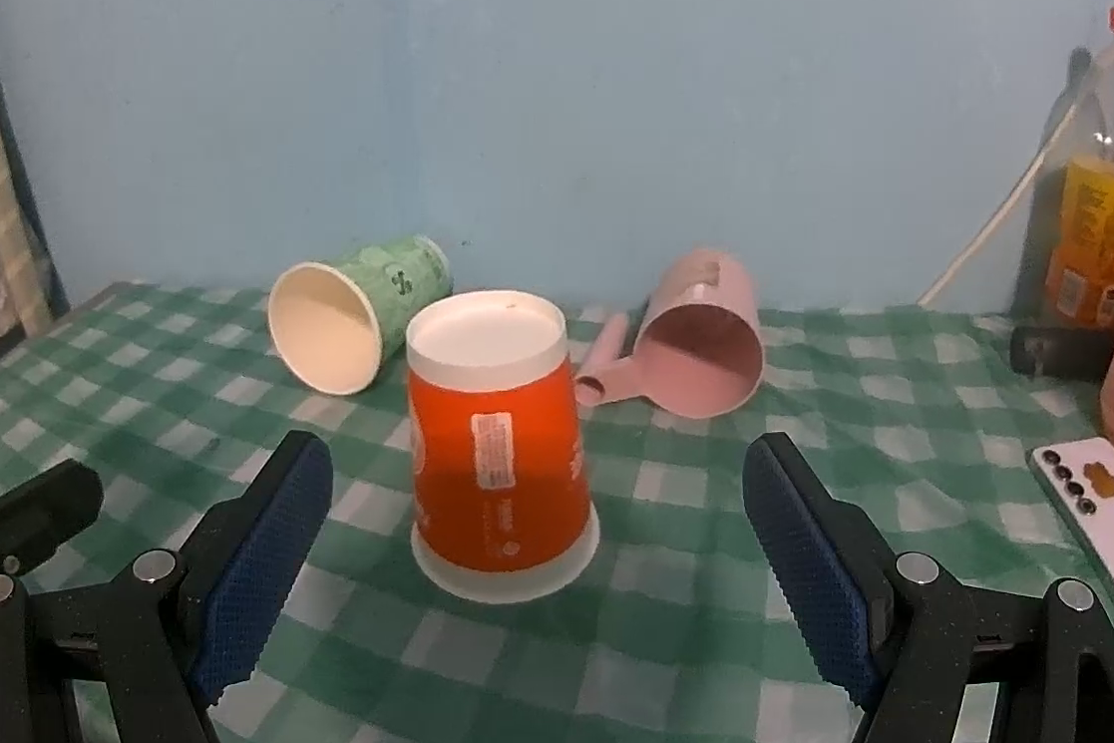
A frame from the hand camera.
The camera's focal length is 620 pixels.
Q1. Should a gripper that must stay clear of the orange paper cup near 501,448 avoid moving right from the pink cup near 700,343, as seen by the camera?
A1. no

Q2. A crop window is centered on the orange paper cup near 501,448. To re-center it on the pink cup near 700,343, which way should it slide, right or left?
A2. right

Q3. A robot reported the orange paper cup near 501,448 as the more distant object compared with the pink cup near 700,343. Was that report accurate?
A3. no

